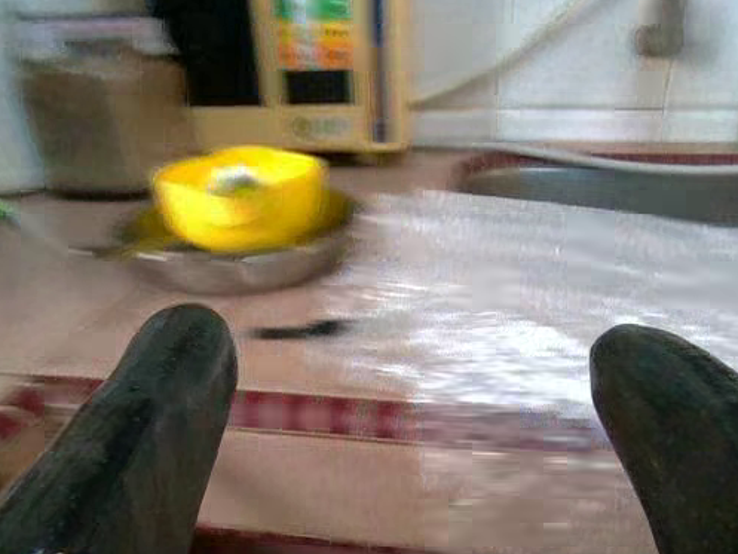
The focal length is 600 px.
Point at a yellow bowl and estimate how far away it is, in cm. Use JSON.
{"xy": [239, 199], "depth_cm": 35.0}
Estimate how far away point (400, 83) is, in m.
0.579
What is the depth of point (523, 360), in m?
0.256
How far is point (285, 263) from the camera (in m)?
0.353
